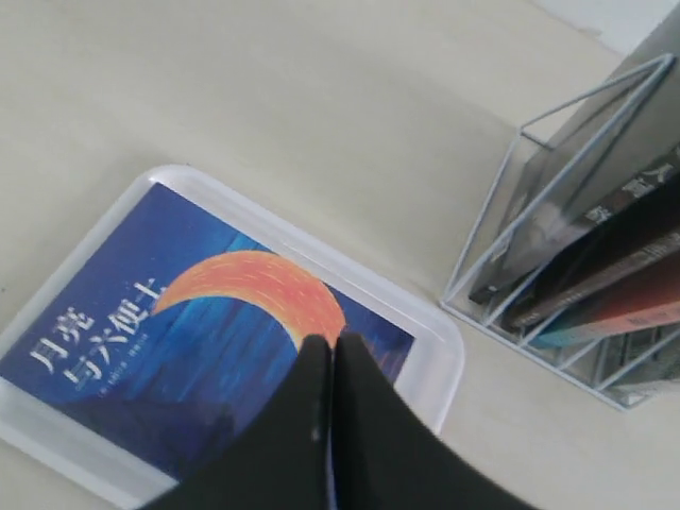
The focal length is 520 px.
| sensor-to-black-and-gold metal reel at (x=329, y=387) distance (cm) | No black-and-gold metal reel in view |
| can see the white tray | 1 |
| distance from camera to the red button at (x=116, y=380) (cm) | Red button not found |
| camera-to-point at (x=129, y=111) distance (cm) | 39.2 |
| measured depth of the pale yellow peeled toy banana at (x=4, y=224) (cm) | Pale yellow peeled toy banana not visible |
